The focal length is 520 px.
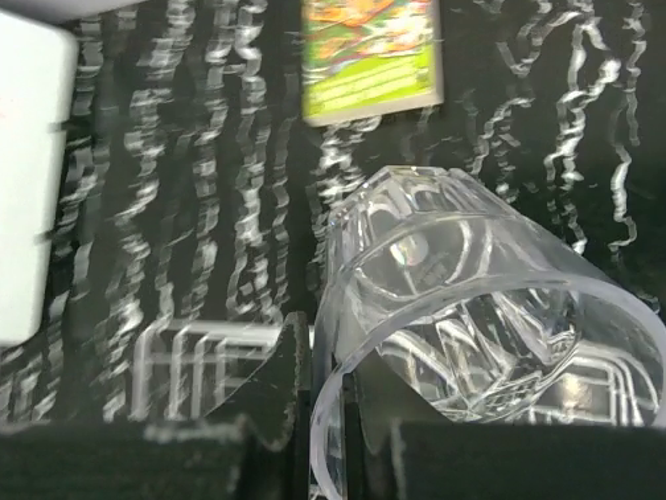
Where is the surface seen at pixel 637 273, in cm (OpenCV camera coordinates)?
(24.2, 1.9, 40.7)

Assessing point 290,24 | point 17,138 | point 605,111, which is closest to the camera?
point 605,111

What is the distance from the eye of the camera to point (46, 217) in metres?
0.656

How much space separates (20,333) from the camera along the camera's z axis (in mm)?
628

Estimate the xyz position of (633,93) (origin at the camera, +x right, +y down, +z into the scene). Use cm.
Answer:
(25.0, -13.0, 42.8)

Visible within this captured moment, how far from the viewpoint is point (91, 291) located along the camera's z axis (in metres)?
0.640

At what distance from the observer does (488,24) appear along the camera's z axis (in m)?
0.488

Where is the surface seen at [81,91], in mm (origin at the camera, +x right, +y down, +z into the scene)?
(-340, -213, 702)

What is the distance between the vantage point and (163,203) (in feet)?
2.015

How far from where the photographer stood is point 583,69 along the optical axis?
0.447 meters

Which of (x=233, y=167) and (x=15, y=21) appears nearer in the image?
(x=233, y=167)

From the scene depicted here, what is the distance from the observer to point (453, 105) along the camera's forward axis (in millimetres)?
490

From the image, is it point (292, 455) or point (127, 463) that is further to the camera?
point (292, 455)

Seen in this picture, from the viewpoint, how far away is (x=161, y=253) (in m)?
0.604

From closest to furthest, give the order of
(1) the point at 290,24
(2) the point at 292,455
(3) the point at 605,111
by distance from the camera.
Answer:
(2) the point at 292,455 < (3) the point at 605,111 < (1) the point at 290,24

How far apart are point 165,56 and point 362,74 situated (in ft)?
0.944

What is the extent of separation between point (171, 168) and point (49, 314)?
25.4 centimetres

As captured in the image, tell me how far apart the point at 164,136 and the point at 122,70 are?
128 millimetres

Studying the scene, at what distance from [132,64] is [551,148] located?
0.523m

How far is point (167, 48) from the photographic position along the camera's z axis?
25.60 inches

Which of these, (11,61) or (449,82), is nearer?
(449,82)

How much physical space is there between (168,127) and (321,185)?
22.6cm

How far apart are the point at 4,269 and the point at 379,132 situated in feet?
1.570
